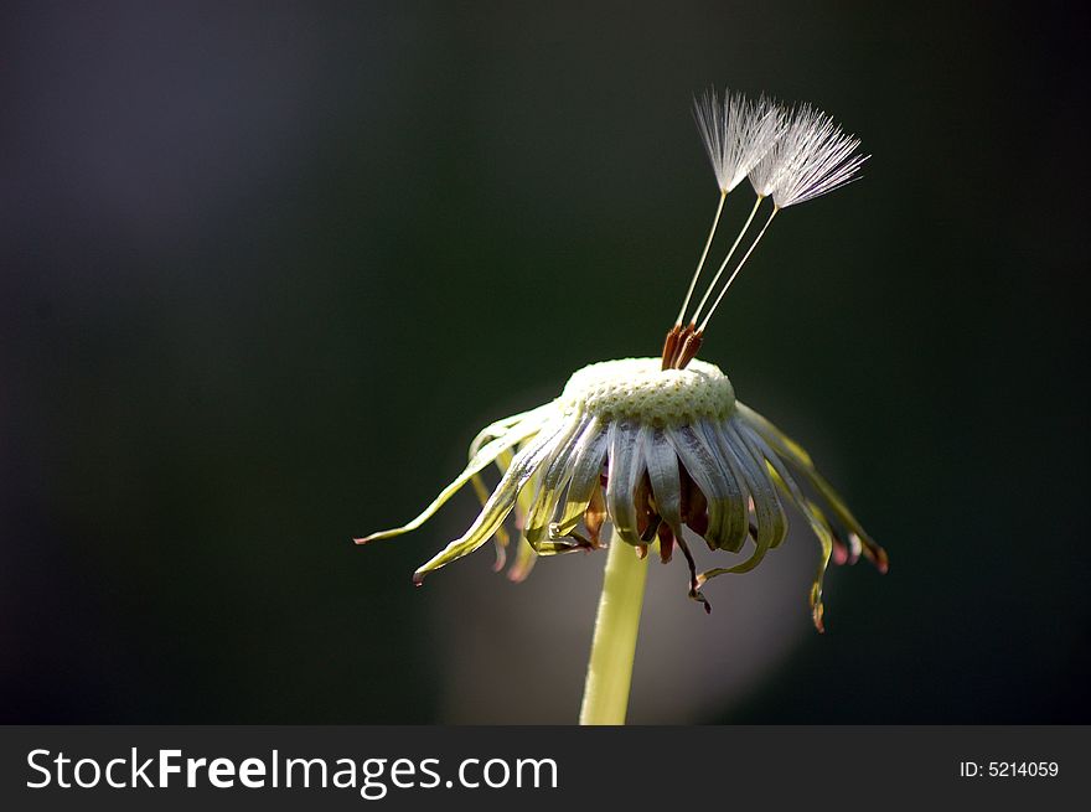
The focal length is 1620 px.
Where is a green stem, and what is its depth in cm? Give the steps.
Position in the image: (615, 636)
Endpoints: (600, 723), (627, 544)
Apparent size = sqrt((627 - 600)**2 + (723 - 544)**2) = 181 px
True size ~ 1.4 cm
Depth = focal length * true size / apparent size = 1620 * 1.4 / 181 = 12.5 cm
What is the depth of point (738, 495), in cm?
11.5
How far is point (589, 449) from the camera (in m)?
0.118
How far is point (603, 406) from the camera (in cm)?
12.0
